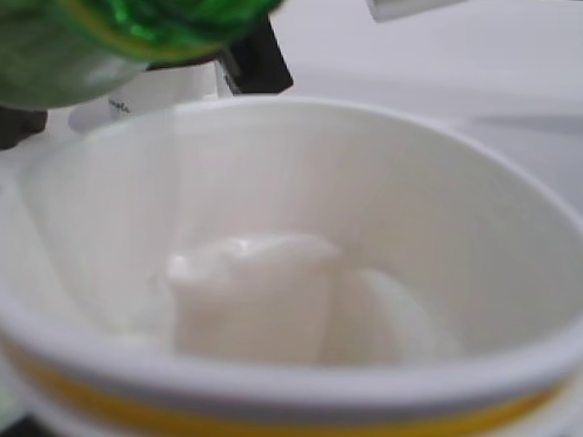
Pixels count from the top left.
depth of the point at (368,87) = 16.2 in
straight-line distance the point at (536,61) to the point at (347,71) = 5.5 in
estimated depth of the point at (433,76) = 16.7 in
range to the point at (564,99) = 15.1 in
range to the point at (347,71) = 17.2 in
